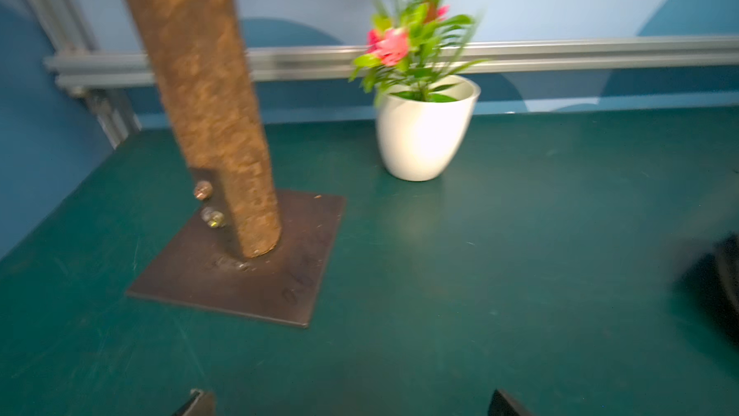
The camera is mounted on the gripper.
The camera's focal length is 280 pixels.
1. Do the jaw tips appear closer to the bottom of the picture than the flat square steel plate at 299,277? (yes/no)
yes
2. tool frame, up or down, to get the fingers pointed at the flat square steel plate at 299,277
down
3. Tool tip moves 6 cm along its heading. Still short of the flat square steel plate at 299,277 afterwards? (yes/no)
yes
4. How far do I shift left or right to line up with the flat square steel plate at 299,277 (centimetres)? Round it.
4 to the left
